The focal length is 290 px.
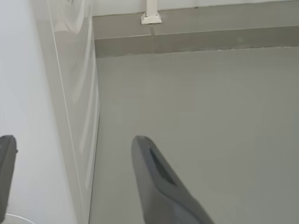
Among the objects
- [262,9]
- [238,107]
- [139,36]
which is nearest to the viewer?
[238,107]

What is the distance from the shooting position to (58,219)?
0.398 m

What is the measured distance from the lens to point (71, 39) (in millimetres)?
395

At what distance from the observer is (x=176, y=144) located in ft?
2.363

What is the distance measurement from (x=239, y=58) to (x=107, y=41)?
431 millimetres

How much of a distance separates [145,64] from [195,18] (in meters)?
0.281

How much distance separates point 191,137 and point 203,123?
0.065m

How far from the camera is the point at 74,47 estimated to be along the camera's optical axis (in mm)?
414

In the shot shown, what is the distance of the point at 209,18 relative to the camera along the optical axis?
1.168 metres

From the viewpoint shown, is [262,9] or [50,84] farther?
[262,9]

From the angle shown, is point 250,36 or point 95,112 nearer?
point 95,112

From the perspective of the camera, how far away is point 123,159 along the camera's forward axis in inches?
26.23

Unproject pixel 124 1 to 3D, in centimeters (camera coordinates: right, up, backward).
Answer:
(-9.9, 43.0, -116.2)

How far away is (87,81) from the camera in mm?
540

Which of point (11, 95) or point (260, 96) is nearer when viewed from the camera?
point (11, 95)

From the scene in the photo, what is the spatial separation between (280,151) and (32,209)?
54.4 centimetres

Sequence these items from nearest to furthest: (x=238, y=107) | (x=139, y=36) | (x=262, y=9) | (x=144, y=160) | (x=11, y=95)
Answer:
(x=144, y=160), (x=11, y=95), (x=238, y=107), (x=139, y=36), (x=262, y=9)

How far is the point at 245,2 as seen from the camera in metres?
1.275

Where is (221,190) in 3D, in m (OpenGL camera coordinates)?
(0.133, -0.151, -0.618)

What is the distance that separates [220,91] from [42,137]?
0.679 m

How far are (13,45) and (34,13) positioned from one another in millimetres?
34

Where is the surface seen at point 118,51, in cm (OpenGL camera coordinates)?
(-11.5, 22.0, -107.4)

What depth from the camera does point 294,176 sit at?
65.8cm
